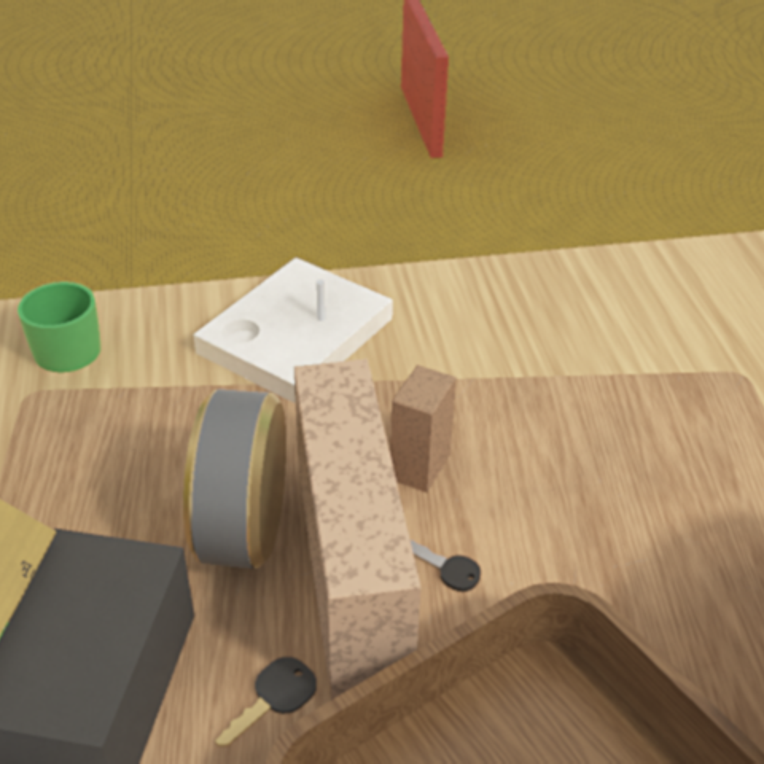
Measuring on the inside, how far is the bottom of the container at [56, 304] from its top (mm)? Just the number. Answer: 34
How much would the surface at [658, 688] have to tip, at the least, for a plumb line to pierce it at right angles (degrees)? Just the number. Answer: 90
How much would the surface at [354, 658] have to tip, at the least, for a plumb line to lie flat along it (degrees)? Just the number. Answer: 0
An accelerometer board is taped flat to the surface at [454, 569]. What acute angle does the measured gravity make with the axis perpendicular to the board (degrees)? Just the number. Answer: 0
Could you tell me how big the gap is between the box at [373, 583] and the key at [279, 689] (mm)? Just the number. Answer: 5
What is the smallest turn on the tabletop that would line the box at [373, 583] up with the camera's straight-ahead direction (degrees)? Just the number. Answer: 10
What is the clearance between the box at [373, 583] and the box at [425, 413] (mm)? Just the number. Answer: 10
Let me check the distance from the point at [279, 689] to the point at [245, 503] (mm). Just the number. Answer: 85
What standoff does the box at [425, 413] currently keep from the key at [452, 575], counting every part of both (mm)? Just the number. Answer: 35
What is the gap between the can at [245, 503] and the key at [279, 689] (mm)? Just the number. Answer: 44
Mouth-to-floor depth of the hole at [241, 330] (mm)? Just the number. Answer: 9
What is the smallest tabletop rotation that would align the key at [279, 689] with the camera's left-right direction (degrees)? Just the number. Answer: 47
